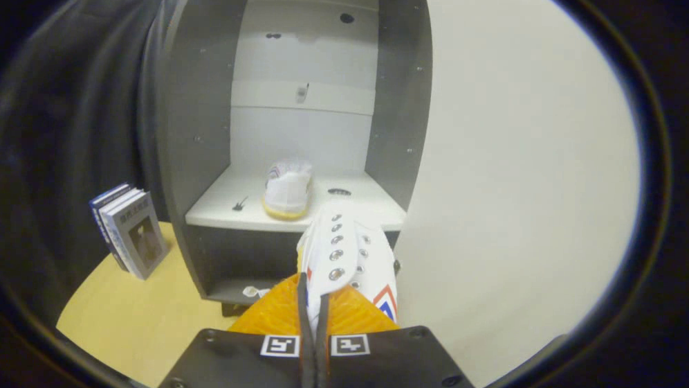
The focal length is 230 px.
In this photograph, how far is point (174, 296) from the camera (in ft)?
1.286

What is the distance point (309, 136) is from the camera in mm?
524

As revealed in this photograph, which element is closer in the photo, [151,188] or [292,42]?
[292,42]

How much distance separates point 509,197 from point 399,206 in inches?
9.28

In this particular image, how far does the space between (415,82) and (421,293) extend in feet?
1.255

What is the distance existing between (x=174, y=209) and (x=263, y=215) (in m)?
0.128

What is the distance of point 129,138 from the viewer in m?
0.501

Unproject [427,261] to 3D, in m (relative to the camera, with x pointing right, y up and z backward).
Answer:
(0.120, -0.110, -0.296)

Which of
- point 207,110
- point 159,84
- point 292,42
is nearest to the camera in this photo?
point 159,84

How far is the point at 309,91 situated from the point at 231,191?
1.046ft

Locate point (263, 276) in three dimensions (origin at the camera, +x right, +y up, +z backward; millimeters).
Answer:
(-157, -192, -409)

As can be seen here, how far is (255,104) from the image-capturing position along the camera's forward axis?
461 millimetres

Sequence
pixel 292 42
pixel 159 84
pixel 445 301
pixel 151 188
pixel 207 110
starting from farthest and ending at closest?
pixel 151 188
pixel 292 42
pixel 207 110
pixel 445 301
pixel 159 84

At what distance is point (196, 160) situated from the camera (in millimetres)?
298

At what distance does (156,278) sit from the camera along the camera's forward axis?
41.6 cm

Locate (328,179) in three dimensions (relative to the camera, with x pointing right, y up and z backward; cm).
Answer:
(-3.4, 3.5, -49.2)

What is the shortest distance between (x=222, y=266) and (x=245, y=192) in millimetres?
194

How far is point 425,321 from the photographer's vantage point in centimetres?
27.3

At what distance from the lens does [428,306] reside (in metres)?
0.275

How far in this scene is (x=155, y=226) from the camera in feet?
1.491

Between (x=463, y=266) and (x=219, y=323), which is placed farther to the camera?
(x=219, y=323)

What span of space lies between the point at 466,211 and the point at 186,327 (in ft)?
1.915

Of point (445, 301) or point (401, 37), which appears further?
point (401, 37)
